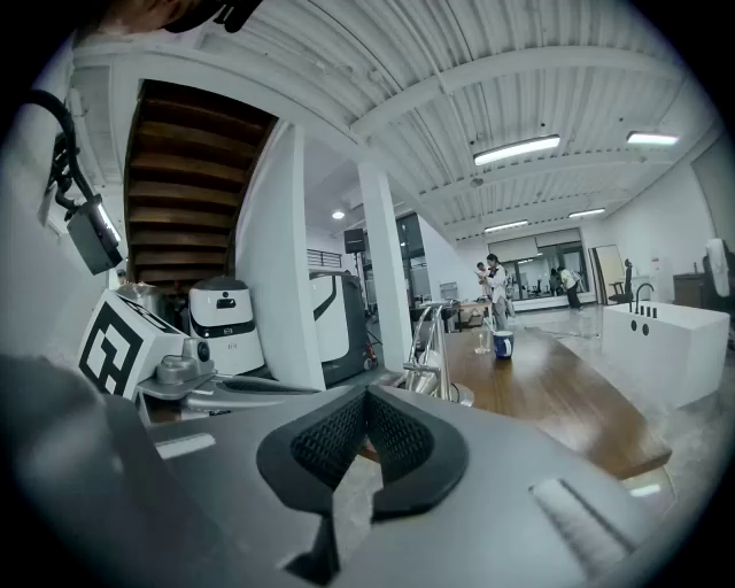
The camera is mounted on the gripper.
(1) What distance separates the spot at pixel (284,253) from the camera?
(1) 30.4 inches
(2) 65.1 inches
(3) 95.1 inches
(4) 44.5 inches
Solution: 4
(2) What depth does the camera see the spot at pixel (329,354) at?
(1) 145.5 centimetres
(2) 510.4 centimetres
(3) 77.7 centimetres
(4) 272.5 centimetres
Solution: 1
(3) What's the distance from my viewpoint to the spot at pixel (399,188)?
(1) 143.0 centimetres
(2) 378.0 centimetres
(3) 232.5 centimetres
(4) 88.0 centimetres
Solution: 3
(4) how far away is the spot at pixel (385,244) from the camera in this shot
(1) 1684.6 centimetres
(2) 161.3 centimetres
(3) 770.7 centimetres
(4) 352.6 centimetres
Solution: 2
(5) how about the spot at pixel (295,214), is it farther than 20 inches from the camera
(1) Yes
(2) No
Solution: 1
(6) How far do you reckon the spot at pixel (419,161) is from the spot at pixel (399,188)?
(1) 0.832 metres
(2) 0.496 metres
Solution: 2
